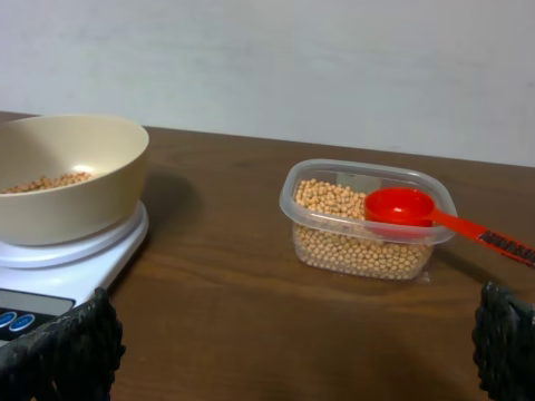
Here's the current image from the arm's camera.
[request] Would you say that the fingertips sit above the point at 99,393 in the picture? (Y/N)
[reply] Y
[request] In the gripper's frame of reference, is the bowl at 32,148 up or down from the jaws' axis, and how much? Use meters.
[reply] 0.036 m down
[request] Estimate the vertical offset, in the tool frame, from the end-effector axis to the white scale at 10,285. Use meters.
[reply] 0.112 m down
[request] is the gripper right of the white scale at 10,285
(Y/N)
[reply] Y
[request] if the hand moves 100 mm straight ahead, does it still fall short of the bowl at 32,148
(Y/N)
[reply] Y
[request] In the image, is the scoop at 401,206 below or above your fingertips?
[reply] above
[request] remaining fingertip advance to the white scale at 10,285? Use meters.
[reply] 0.160 m
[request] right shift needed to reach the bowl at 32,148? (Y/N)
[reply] N
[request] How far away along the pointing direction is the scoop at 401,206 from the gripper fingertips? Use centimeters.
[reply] 25.0 cm
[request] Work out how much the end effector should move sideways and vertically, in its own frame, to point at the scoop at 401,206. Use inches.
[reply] 4.2 in right; 3.3 in down
